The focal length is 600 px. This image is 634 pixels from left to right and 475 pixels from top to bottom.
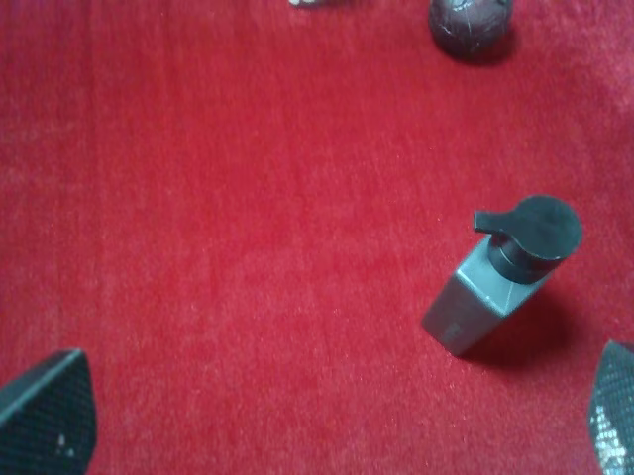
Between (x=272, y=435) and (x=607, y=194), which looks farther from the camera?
(x=607, y=194)

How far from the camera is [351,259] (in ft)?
1.313

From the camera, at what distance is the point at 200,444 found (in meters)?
0.354

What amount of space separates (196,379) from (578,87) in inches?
13.68

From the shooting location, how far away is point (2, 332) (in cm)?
37.6

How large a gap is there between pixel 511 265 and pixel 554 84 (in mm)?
239

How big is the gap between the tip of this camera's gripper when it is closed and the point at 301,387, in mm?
252

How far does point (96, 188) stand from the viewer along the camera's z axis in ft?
1.361

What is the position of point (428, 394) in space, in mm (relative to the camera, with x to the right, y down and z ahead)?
(65, 94, 368)

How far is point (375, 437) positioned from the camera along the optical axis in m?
0.358

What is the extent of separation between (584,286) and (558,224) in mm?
154

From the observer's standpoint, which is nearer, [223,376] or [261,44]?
[223,376]

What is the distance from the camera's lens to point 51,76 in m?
0.449

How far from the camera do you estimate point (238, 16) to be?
1.557 feet

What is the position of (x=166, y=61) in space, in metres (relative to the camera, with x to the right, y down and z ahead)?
(-0.117, -0.135, 0.456)

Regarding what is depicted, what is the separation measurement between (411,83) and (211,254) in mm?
199

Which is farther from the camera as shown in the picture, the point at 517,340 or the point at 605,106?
the point at 605,106

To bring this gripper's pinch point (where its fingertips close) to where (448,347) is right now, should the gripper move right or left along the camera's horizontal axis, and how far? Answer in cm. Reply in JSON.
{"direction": "right", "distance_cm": 7.4}

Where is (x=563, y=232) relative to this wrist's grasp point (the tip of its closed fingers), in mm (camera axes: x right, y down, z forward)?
(102, -34, 141)

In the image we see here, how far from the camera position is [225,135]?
1.423 feet

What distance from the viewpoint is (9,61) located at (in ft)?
1.487

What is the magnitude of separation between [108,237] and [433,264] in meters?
0.217

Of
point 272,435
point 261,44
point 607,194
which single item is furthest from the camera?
point 261,44

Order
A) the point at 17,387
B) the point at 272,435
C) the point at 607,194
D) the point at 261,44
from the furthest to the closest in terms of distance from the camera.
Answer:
the point at 261,44
the point at 607,194
the point at 272,435
the point at 17,387

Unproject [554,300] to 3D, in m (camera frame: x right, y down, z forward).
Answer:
(0.151, 0.039, 0.394)

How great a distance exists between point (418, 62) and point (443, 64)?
1.9 centimetres

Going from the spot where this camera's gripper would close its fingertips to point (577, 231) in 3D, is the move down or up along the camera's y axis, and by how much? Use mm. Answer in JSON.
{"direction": "up", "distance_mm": 35}
